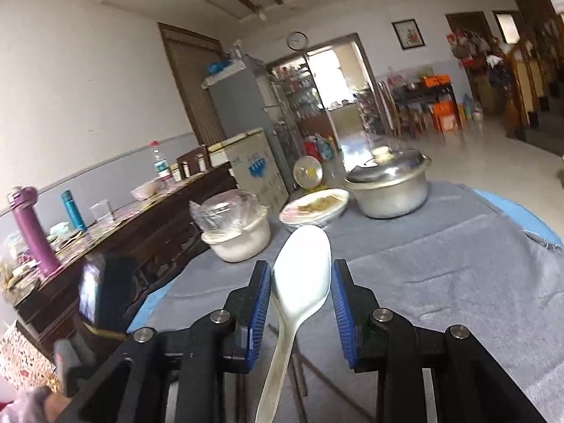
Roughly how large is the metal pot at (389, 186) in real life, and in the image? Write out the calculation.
True span ~ 15.9 cm
Edges: (382, 218), (390, 149)
Apparent span = sqrt((390 - 382)**2 + (218 - 149)**2) = 69 px
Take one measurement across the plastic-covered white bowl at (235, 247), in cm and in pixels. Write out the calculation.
True span ~ 15.5 cm
Edges: (214, 251), (269, 224)
Apparent span = sqrt((269 - 214)**2 + (251 - 224)**2) = 61 px
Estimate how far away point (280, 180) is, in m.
2.90
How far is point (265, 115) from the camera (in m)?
2.97
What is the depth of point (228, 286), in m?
0.53
